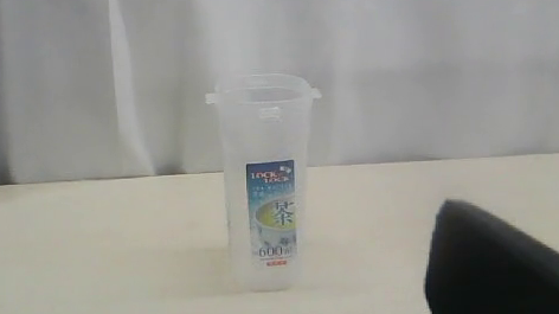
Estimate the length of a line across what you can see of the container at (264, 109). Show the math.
Physical size ≈ 18.0 cm
Edge pixels: (262, 75), (262, 289)
Apparent size = 289 - 75 = 214 px
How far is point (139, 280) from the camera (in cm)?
51.3
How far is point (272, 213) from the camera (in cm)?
46.4
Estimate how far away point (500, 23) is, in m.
0.670
